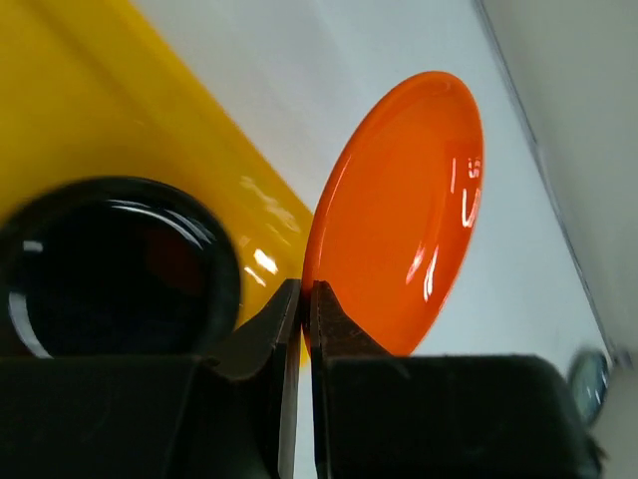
Say the depth of the orange plate near x=399, y=220.
About 7.4in.
Say the depth of the surface at x=245, y=365.
About 2.8in.
Say the depth of the surface at x=460, y=342.
About 19.3in.
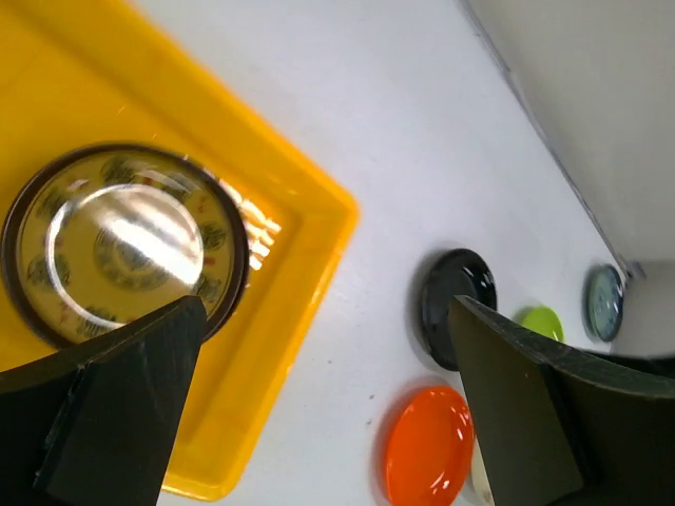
Say the depth of the yellow bin near x=105, y=84.
About 11.2in.
Say the depth of the surface at x=148, y=178.
About 11.5in.
Say the depth of the surface at x=644, y=186.
About 27.6in.
